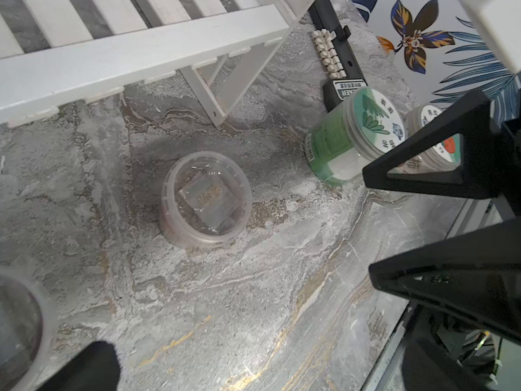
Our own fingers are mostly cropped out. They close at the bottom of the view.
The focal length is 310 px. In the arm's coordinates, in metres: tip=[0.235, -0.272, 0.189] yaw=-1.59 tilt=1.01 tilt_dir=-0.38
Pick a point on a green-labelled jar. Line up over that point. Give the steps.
Green-labelled jar: pixel (348, 137)
Going straight down, the gripper lands at: (146, 349)
Error right in the image ~ 0.164 m
Error up in the image ~ 0.187 m
Image right, in the arm's axes = (cos(yaw), sin(yaw)) = (cos(-1.59), sin(-1.59)) = (-0.019, -1.000)
Image up, in the arm's axes = (-sin(yaw), cos(yaw)) = (1.000, -0.019)
Move = error right * image right + error up * image up = 0.164 * (-0.019, -1.000) + 0.187 * (1.000, -0.019) = (0.184, -0.168) m
Goal = tip + move = (0.235, -0.272) + (0.184, -0.168) = (0.419, -0.440) m
Length of the move = sqrt(0.184**2 + (-0.168)**2) = 0.249 m
Lined up to begin with (within 0.02 m)? 0.249 >= 0.02, so no
